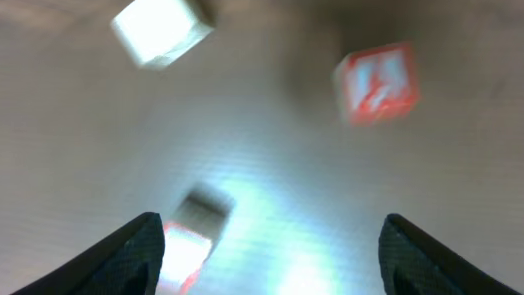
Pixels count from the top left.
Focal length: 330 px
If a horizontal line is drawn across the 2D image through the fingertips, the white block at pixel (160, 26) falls above it.
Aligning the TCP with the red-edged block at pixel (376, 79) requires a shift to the right.
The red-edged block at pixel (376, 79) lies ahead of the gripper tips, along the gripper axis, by 76 millimetres.
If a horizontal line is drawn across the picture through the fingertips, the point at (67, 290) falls below it.
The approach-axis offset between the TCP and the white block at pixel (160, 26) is 98 millimetres.
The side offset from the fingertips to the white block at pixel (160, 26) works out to 55 millimetres left.
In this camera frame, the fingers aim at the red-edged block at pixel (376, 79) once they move up.
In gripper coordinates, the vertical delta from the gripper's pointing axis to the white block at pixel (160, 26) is 40 millimetres up.
